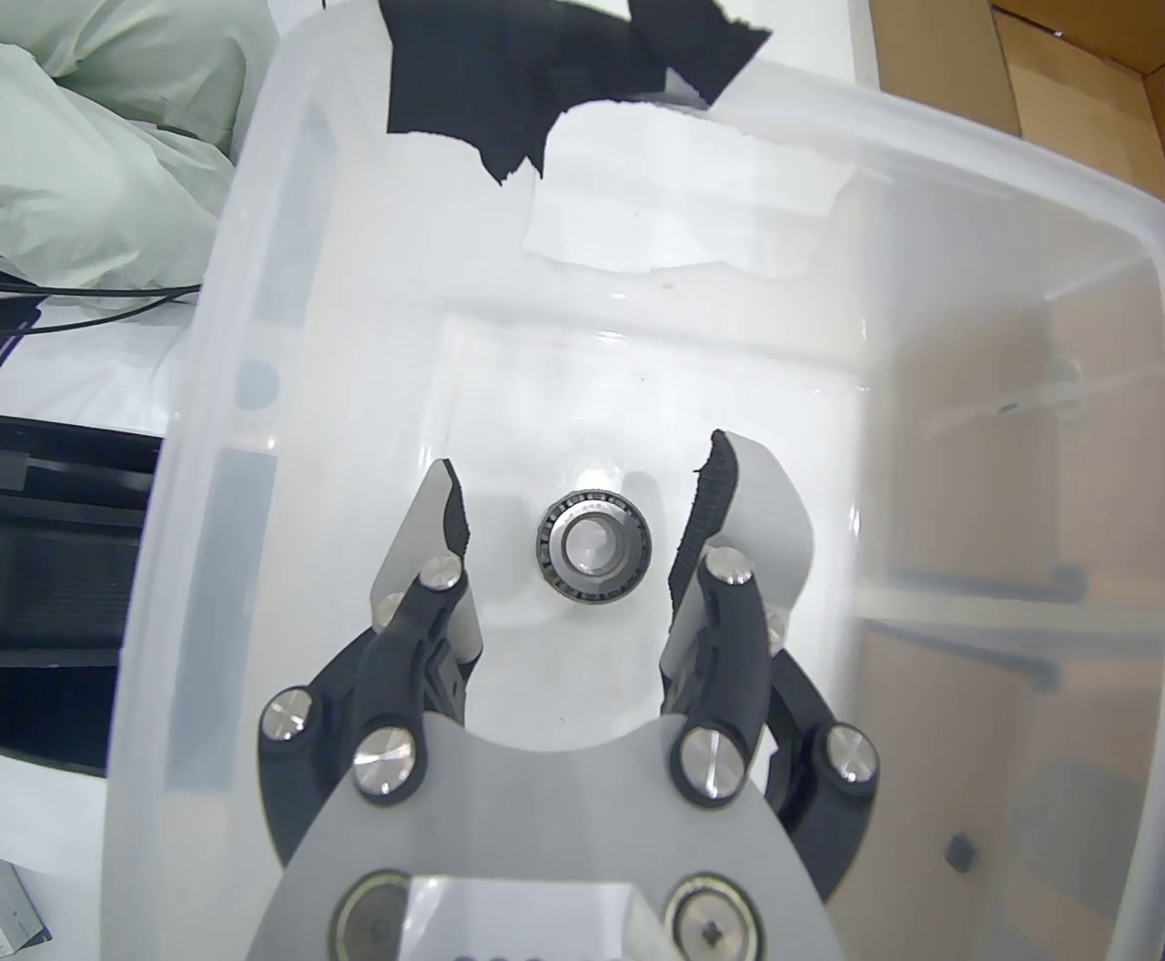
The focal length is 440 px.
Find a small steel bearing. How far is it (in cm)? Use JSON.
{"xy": [592, 547], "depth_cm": 15.2}
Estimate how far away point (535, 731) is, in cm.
15.0
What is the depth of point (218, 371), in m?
0.065
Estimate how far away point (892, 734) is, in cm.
13.6
